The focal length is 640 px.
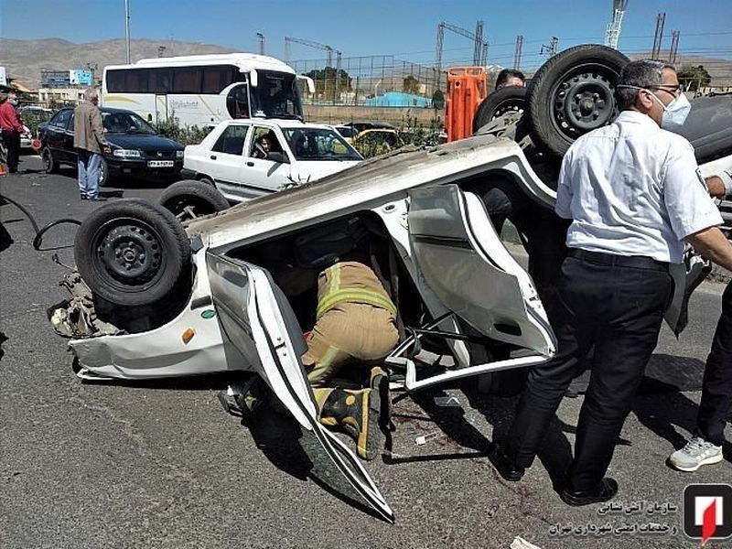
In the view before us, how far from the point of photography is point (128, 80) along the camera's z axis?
23641 mm

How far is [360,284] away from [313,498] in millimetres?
1104

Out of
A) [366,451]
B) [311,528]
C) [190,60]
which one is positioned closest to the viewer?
[311,528]

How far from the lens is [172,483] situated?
9.07ft

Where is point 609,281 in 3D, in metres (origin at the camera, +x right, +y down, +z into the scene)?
(0.94, 0.03, 2.46)

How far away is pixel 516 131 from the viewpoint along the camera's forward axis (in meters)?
3.65

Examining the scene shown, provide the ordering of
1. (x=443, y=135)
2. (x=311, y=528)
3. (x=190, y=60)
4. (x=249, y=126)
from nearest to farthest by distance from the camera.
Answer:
1. (x=311, y=528)
2. (x=249, y=126)
3. (x=443, y=135)
4. (x=190, y=60)

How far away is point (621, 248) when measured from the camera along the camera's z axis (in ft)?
8.04

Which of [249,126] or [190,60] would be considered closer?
[249,126]

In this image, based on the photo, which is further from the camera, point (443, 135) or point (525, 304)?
point (443, 135)

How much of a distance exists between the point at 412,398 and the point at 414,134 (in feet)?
41.8

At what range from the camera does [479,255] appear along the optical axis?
2721 mm

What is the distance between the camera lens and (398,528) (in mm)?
2521

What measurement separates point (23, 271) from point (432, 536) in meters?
5.25

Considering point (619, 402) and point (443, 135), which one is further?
point (443, 135)

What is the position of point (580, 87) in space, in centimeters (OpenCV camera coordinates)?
(114, -99, 338)

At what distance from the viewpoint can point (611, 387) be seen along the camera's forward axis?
255 cm

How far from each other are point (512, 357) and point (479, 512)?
0.67 m

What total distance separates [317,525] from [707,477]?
1837mm

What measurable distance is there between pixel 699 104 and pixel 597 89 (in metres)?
0.51

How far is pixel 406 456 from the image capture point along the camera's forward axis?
3.04 meters

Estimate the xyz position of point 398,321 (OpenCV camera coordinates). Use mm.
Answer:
(177, 257, 3465)

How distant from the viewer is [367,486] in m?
2.49
